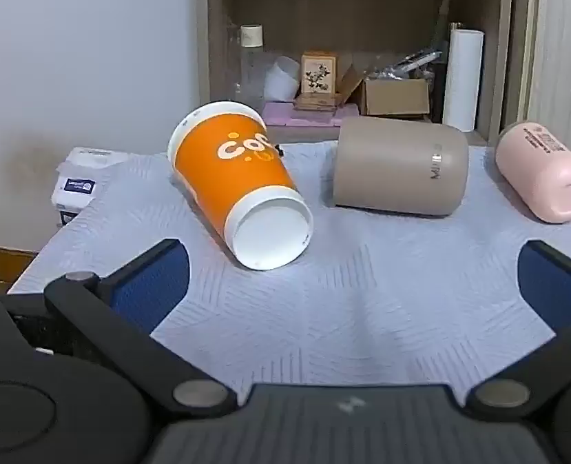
How far does the small white box lie from the point of view of this shot? A rough figure will do. (Use 'NOT_FOUND' if it's out of view.) Around 98 cm.
I'd like the distance from the camera to the surface at (204, 241). A rough figure will do. Around 39 cm.
How far away does the table at (377, 306) sit from the point where this was shot? A rough figure will do. (Use 'NOT_FOUND' if it's out of view.) Around 32 cm.
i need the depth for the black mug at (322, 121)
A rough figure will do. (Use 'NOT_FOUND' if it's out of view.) NOT_FOUND
Point to the pink cup. (Use 'NOT_FOUND' if it's out of view.) (545, 172)
